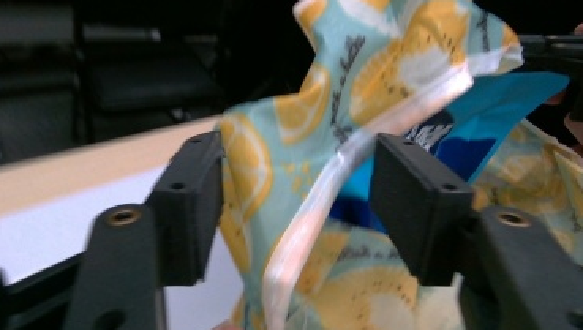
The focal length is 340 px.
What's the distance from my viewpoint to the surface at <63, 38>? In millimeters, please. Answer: 1378 mm
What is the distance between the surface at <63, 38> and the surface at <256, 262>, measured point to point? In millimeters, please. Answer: 1671 mm
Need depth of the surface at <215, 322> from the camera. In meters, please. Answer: 0.292 m
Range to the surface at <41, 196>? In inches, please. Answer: 13.7 in
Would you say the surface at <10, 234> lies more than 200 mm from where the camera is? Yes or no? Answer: Yes
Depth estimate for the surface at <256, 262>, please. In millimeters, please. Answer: 118 mm
